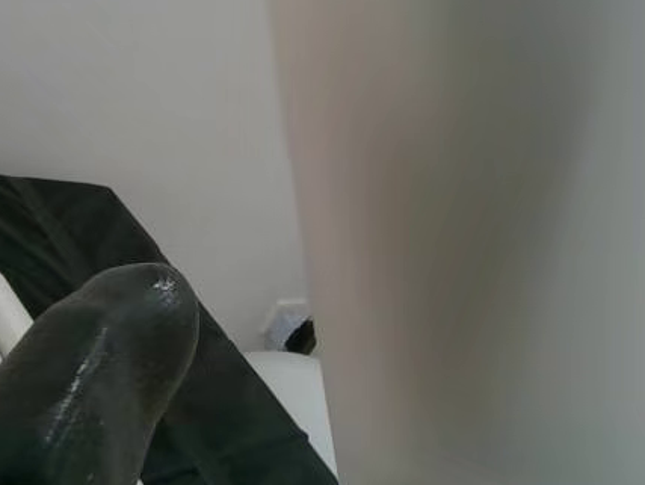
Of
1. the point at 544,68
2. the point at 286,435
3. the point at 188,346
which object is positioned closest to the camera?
the point at 544,68

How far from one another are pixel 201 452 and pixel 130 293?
0.341 m

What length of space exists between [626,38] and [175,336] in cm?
6.8

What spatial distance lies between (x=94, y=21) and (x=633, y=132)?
1.711ft

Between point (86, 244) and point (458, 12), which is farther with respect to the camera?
point (86, 244)

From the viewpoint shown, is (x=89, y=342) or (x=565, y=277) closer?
(x=565, y=277)

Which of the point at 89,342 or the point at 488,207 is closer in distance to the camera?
the point at 488,207

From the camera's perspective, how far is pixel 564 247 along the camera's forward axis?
48 millimetres

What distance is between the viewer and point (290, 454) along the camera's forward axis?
435mm

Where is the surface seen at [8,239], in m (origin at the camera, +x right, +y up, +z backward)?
(-0.238, 0.002, -0.464)

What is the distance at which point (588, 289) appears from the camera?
51 millimetres

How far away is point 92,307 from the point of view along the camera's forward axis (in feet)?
0.249

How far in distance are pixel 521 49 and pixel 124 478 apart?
62 mm

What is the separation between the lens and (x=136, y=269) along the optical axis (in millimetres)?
90

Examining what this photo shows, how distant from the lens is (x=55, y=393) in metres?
0.062

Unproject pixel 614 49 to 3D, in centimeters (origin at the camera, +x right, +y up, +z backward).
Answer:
(2.1, 1.4, -4.3)

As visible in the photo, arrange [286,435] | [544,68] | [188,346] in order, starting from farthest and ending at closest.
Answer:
1. [286,435]
2. [188,346]
3. [544,68]

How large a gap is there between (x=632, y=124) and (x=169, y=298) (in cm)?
6.4

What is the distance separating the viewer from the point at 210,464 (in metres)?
0.390

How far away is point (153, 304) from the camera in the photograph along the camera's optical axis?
0.276 feet

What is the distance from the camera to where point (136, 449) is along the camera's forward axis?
74 mm

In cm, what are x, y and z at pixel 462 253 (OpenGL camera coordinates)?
(1.1, -0.1, -4.9)
